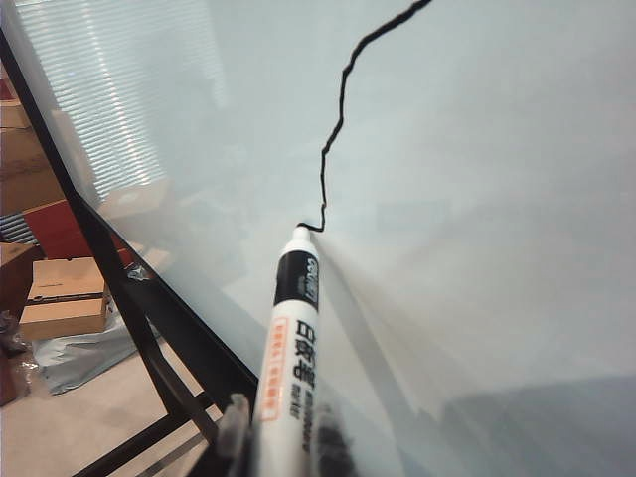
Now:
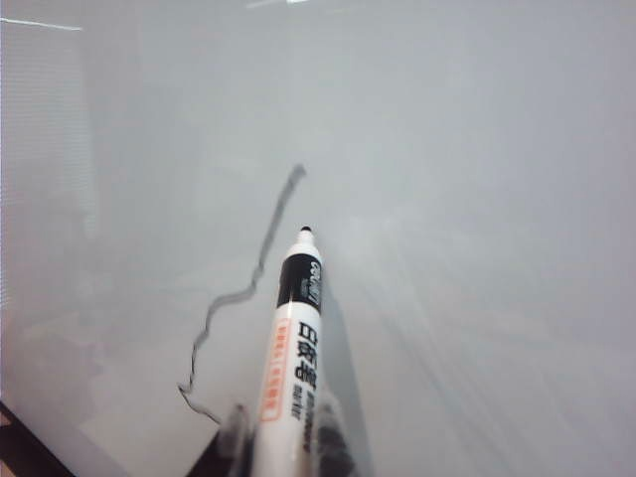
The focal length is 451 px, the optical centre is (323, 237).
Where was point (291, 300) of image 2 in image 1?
moved
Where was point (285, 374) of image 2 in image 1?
moved
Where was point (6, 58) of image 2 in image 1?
out of view
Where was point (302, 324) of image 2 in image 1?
moved
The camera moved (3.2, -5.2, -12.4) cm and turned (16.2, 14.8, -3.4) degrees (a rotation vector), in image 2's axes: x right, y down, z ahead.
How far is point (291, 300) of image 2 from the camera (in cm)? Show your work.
Same point in image 1: it moved, so can't triangulate
Estimated depth ≈ 12.2 cm
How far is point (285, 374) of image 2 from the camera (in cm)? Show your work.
Same point in image 1: it moved, so can't triangulate
Estimated depth ≈ 9.9 cm
